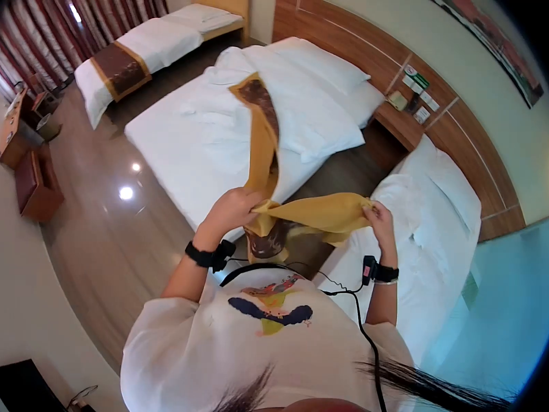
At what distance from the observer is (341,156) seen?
5.000ft

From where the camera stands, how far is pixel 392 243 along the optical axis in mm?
442

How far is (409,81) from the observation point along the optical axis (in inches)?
48.35

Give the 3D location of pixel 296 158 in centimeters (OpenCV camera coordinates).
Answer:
(12.9, -27.5, 119.0)

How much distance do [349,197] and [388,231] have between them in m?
0.126

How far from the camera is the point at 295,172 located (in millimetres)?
1199

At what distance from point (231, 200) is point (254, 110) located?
67.2 cm

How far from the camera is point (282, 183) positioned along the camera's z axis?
120.5cm

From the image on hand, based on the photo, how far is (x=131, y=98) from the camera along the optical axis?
1377 mm

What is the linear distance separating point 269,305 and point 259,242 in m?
0.253

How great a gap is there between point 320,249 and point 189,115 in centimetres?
125.8

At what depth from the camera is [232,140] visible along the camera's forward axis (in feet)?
3.893

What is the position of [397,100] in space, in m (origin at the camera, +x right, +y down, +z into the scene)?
(1.060, -0.883, 1.385)

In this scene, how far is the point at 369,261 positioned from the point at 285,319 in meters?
0.282

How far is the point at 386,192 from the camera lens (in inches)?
48.30

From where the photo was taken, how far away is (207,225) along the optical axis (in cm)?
37.2

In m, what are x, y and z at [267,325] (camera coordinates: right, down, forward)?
(-0.006, 0.156, 0.244)

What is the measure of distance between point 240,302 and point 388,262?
340 millimetres
